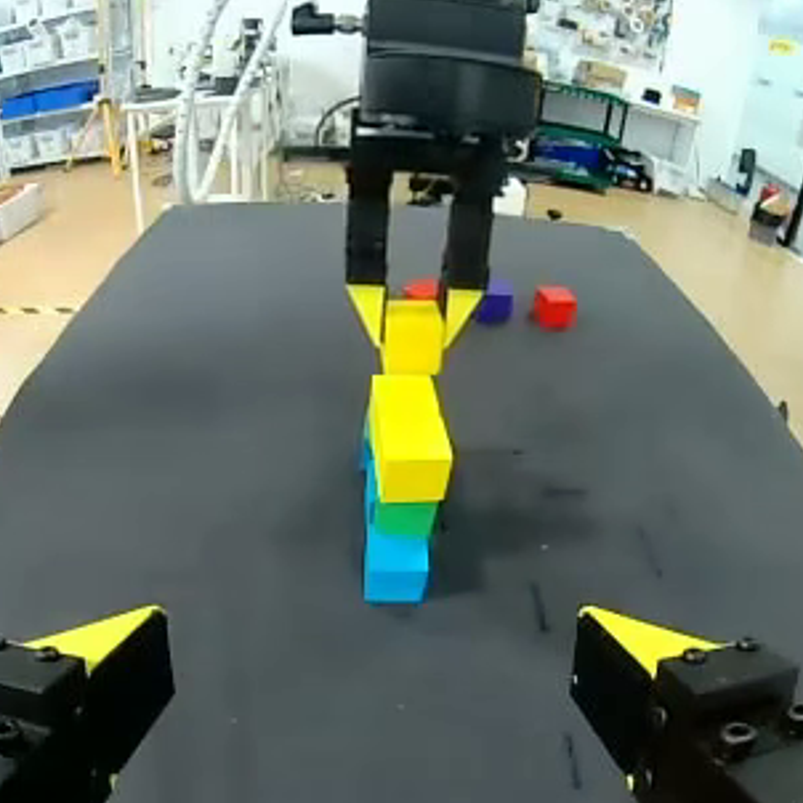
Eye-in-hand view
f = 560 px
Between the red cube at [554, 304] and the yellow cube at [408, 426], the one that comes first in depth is the yellow cube.
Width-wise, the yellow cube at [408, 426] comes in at 3.5 centimetres.
